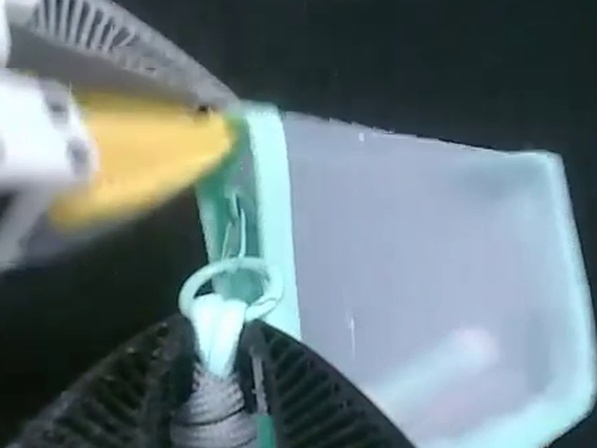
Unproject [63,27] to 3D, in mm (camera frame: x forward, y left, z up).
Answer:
(134, 52, 43)

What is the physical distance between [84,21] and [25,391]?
15.5 centimetres

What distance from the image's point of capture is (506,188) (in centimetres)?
32.6

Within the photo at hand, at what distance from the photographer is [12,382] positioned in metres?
0.231

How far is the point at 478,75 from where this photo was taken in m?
0.336

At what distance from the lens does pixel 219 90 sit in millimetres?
172

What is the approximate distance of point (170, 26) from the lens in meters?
0.284

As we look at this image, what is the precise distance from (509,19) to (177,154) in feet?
0.883

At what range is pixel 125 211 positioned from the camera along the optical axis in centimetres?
12.0

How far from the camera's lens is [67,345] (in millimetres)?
241

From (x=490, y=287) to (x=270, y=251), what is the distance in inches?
7.28

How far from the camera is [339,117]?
0.993 ft

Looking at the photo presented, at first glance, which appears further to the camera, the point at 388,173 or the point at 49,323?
the point at 388,173

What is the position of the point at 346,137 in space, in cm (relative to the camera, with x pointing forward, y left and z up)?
(29.7, -2.3, 4.1)

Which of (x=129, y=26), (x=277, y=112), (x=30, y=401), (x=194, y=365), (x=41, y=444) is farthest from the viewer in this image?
(x=277, y=112)

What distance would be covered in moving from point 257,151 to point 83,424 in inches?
3.54

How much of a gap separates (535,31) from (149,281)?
0.252 m

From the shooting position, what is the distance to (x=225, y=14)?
0.295 metres

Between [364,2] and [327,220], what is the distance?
120 mm

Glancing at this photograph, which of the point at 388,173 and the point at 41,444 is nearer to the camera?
the point at 41,444

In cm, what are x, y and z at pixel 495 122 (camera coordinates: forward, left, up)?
(33.3, -10.2, 5.2)

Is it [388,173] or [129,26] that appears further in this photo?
[388,173]

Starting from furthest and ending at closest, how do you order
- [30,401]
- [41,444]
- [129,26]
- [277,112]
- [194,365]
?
[277,112]
[30,401]
[129,26]
[194,365]
[41,444]
